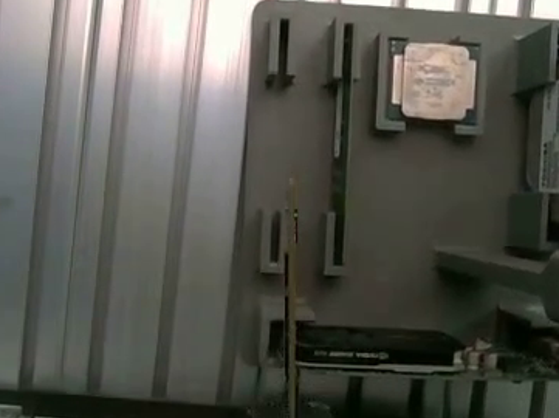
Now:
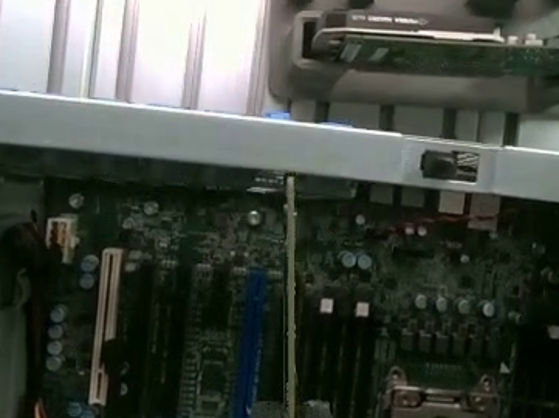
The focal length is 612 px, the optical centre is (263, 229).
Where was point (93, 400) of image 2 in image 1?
out of view
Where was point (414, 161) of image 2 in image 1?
out of view
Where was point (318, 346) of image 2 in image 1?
out of view
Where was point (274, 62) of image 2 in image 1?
[244, 335]
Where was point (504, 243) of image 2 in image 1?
out of view
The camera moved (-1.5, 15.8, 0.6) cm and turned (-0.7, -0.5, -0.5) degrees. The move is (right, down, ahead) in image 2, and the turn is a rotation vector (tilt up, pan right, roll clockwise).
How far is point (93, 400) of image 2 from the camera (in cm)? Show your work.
Match in image 1: out of view, so can't triangulate
Estimated depth ≈ 33.6 cm
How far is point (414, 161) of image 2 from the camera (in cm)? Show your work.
Match in image 1: out of view, so can't triangulate
Estimated depth ≈ 20.4 cm
